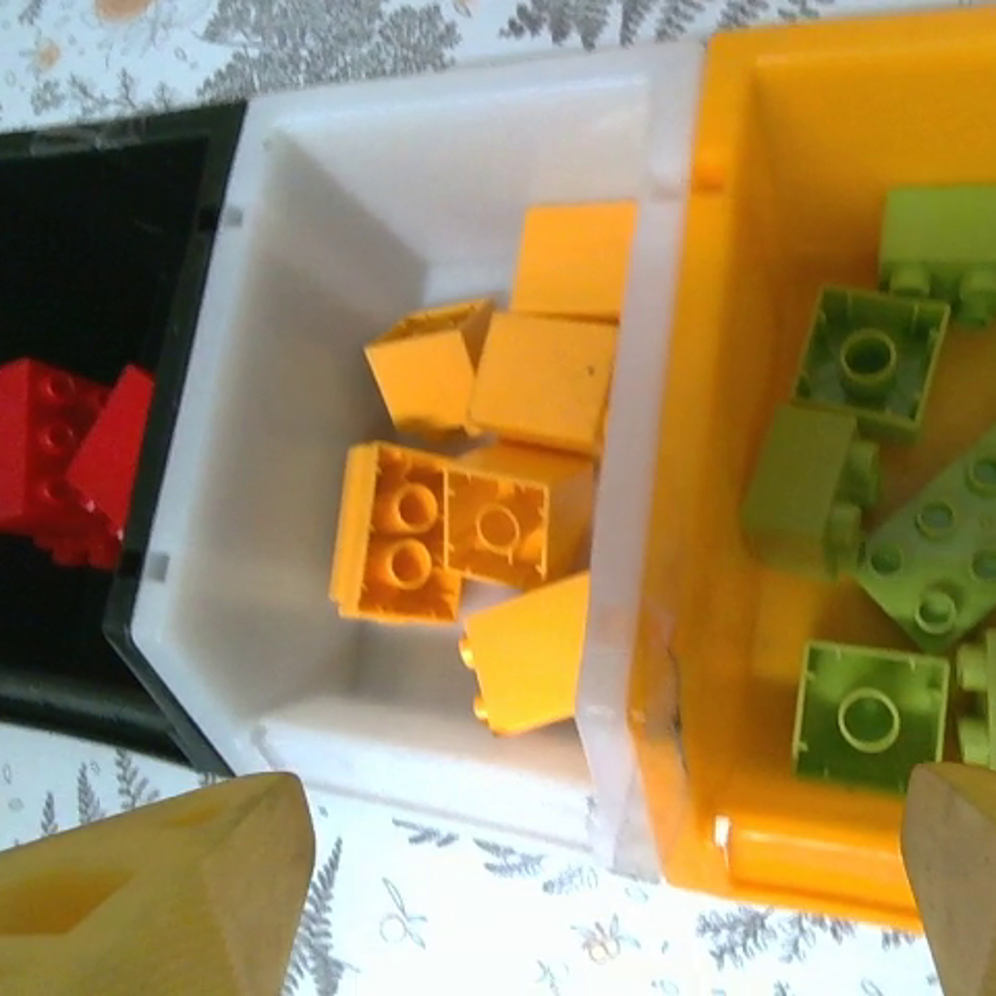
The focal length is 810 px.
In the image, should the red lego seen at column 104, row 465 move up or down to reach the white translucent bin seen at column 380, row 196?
Up
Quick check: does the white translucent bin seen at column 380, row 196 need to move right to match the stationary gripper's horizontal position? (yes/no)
Yes
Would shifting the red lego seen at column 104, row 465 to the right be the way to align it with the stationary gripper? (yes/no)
Yes
